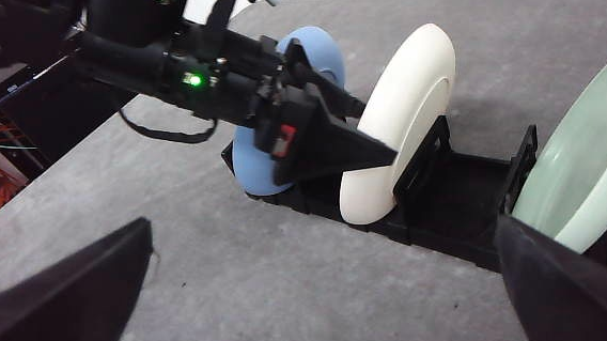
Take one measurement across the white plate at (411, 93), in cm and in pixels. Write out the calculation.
Actual size ≈ 18.1 cm
Edge pixels: (344, 220), (445, 33)
Size in the image = √((445 − 344)² + (220 − 33)²) = 213 px
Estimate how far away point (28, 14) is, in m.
0.294
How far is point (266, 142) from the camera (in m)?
0.324
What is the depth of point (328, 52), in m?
0.519
